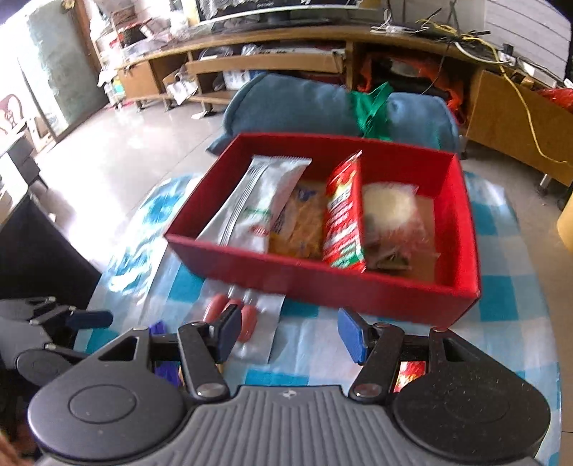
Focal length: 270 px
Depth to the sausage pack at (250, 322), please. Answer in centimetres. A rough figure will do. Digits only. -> 24
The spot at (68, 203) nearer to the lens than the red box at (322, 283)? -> no
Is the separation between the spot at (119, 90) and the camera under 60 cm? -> no
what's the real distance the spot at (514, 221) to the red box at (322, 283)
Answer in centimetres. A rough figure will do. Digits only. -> 29
